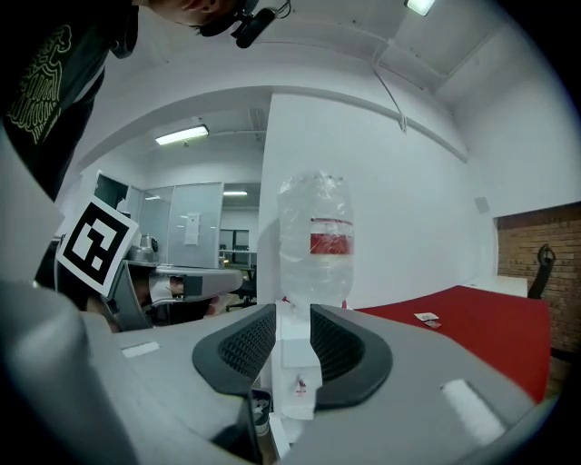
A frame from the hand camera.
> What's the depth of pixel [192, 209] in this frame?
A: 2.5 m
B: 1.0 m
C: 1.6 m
A
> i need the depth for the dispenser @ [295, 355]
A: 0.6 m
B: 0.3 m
B
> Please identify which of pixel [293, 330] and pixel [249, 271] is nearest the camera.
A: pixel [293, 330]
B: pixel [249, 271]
A
